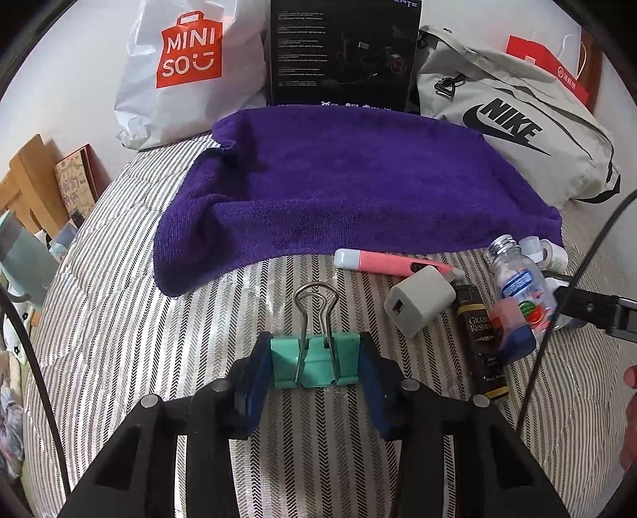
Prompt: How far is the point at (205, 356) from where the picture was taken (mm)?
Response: 120 millimetres

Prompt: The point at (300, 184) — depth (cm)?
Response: 19.9 centimetres

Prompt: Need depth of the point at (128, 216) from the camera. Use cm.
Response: 19.0 centimetres

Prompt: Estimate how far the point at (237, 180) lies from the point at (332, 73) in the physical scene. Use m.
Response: 0.244 metres

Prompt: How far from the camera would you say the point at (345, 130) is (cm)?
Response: 26.4 centimetres

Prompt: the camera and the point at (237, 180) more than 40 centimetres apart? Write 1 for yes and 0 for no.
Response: 0

